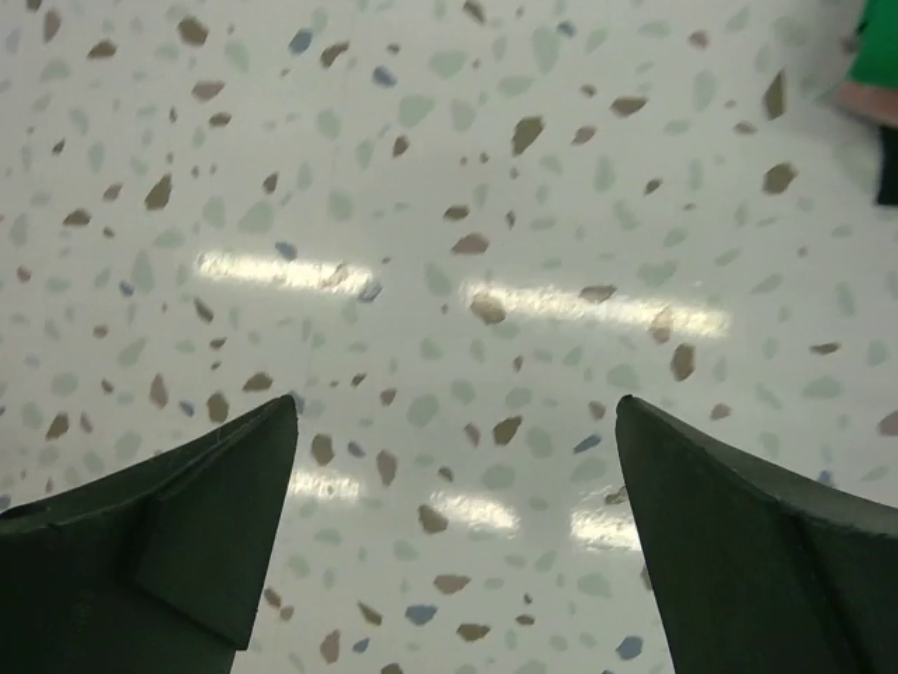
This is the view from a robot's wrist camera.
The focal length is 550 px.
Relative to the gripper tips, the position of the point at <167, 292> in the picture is higher.
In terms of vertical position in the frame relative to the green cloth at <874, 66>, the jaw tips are further down.
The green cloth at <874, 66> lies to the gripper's right.
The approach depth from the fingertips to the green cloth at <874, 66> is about 6.5 in.
